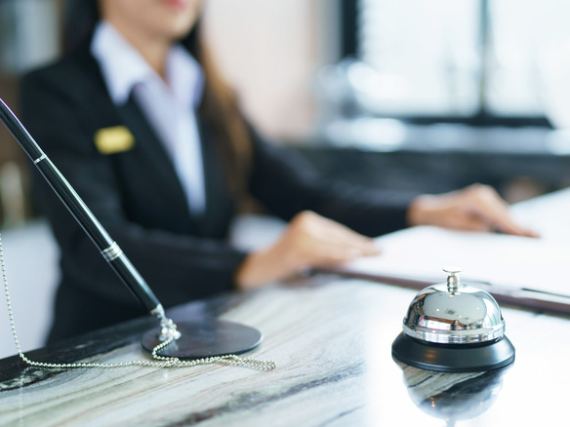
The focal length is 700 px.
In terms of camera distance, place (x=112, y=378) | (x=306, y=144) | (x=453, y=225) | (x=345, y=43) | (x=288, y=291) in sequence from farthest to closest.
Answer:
(x=345, y=43)
(x=306, y=144)
(x=453, y=225)
(x=288, y=291)
(x=112, y=378)

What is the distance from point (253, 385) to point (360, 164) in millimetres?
2091

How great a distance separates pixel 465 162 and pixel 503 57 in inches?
28.6

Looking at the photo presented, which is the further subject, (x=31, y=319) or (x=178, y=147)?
(x=31, y=319)

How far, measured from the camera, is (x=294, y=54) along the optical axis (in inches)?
126

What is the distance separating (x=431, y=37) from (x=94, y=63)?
2067 mm

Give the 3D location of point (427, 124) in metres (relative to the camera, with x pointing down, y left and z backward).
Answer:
(-0.39, -0.62, -3.05)

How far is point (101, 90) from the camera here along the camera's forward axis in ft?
4.24

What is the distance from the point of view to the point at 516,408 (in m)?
0.49

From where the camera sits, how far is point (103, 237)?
0.64 meters

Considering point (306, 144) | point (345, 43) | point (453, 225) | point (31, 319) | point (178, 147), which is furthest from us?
point (345, 43)

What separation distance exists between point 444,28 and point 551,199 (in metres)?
1.73

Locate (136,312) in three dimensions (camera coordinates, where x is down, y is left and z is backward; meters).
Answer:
(0.18, 0.26, -1.24)

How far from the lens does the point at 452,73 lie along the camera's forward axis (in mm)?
2896

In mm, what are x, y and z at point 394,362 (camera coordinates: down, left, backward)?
(125, -93, -587)

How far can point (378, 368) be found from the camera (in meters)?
0.57

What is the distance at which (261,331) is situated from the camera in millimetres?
690

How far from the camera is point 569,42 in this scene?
222cm

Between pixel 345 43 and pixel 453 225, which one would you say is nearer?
pixel 453 225

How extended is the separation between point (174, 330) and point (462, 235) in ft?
1.95

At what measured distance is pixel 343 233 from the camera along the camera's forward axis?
0.99 meters

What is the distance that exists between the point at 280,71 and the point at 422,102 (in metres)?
0.65
